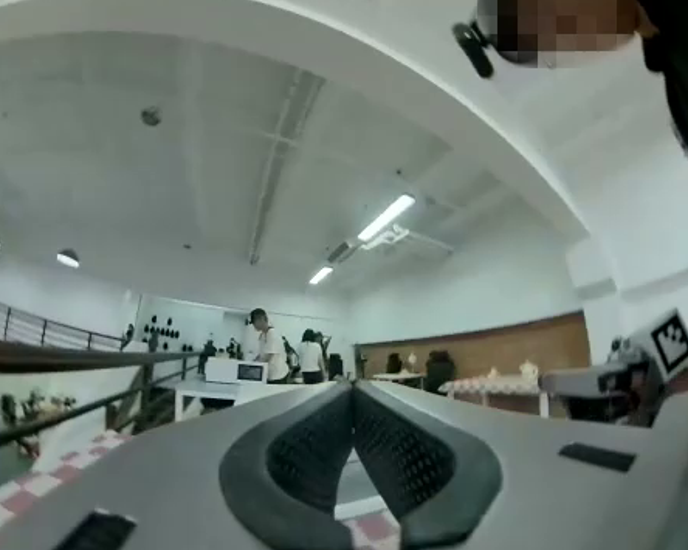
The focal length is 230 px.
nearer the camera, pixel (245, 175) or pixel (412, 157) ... Pixel (412, 157).
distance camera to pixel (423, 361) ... 4.08 m.
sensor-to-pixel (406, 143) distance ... 2.52 m.
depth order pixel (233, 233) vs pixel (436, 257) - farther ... Pixel (233, 233).
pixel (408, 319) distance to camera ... 4.54 m.
